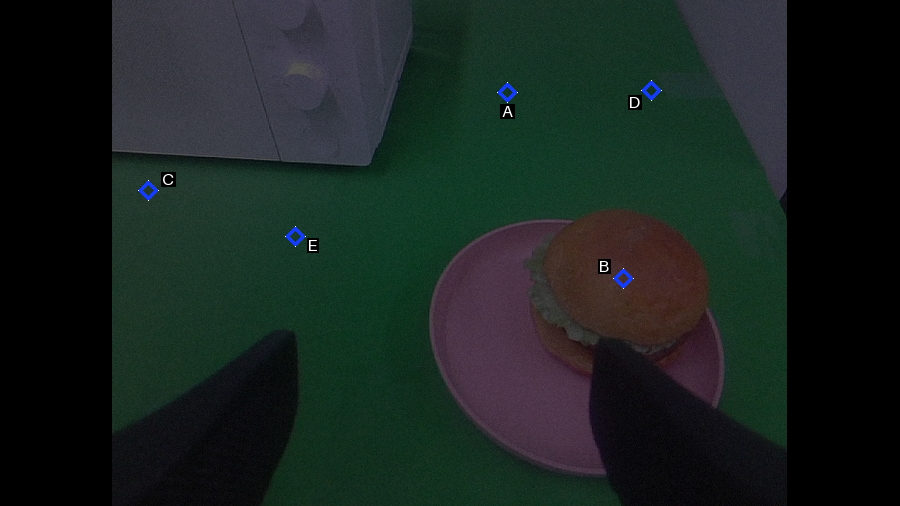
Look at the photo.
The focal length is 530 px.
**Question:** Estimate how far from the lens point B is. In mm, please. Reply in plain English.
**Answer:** I'd estimate 324mm.

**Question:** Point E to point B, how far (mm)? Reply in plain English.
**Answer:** approx 293mm

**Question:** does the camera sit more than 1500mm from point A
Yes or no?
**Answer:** no

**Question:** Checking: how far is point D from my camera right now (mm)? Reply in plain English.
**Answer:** 644mm, roughly.

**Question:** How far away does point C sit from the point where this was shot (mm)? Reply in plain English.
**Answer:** Maybe 522mm.

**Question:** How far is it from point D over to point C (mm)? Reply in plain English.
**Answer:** My estimate is 569mm.

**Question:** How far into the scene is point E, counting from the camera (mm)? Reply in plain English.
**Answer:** The depth is 480mm.

